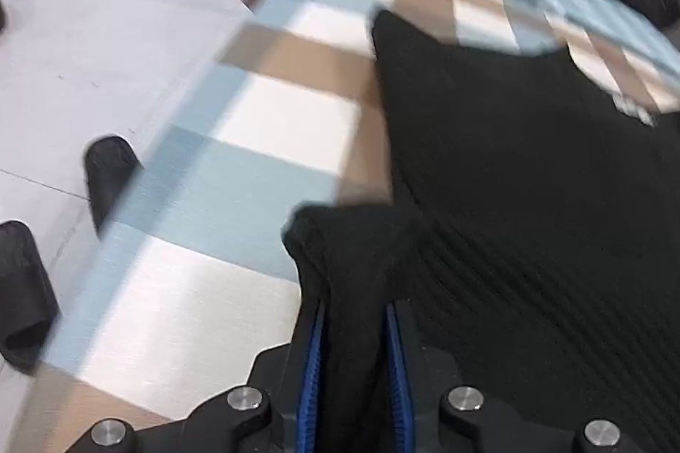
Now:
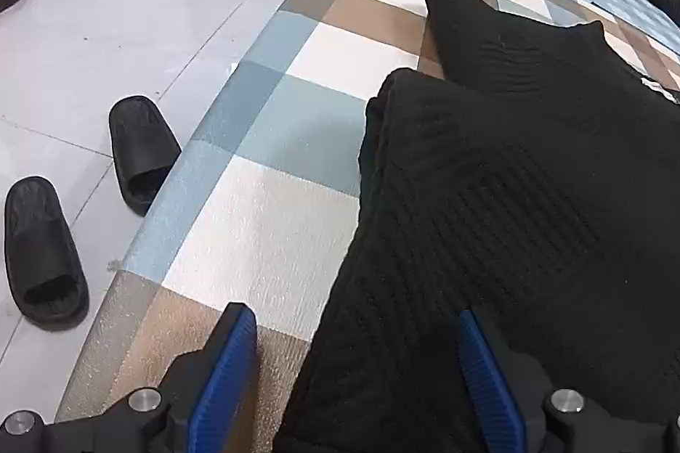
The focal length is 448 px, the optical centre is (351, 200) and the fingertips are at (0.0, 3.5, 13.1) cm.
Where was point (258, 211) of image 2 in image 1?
[176, 297]
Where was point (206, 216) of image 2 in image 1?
[126, 311]
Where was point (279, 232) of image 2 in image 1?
[198, 318]
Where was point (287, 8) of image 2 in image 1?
[223, 60]
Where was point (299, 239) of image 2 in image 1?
[219, 325]
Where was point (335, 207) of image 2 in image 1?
[254, 288]
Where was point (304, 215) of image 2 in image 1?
[223, 299]
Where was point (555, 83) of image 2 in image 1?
[517, 127]
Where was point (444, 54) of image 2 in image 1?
[388, 103]
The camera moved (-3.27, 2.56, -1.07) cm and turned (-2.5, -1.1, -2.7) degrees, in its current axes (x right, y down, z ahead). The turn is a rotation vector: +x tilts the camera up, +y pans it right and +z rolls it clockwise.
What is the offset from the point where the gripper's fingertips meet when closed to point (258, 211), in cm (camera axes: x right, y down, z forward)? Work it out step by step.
Match in image 1: (176, 297)
Lens distortion: too large to triangulate
Depth by eye: about 18.7 cm
Right of the camera = (x - centre x) * depth / focal length = (258 - 351) * 18.7 / 448 = -3.9 cm
Down from the camera = (y - centre y) * depth / focal length = (211 - 200) * 18.7 / 448 = 0.5 cm
Offset = (right, down, depth) - fingertips = (-3.9, 0.5, 18.7) - (0.0, 3.5, 13.1) = (-3.9, -3.0, 5.6) cm
Would closing now pinch that exact spot? no
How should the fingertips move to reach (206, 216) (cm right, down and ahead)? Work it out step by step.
Match in image 1: (126, 311)
Lens distortion: too large to triangulate
Depth by eye: about 17.8 cm
Right of the camera: about -6.0 cm
Down from the camera: about 0.7 cm
Offset = (right, down, depth) - fingertips = (-6.0, 0.7, 17.8) - (0.0, 3.5, 13.1) = (-6.0, -2.8, 4.7) cm
Would closing now pinch that exact spot? no
